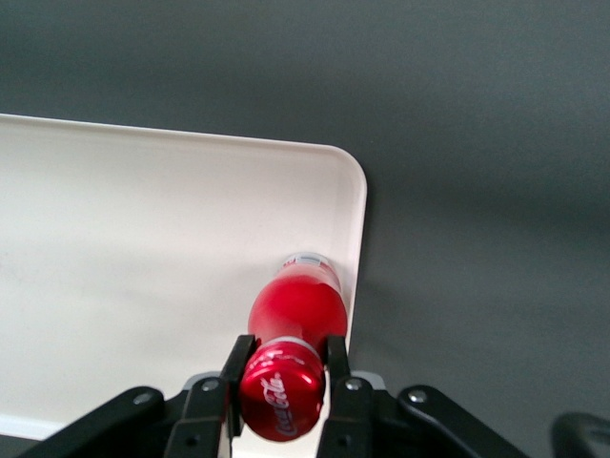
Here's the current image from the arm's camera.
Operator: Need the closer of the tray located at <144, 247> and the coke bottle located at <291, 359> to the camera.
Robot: the coke bottle
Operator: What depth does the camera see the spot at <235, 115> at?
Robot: 29.8 centimeters
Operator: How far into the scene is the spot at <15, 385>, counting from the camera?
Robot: 30.7 centimeters
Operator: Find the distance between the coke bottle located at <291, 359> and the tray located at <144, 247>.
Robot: 23.0 centimeters
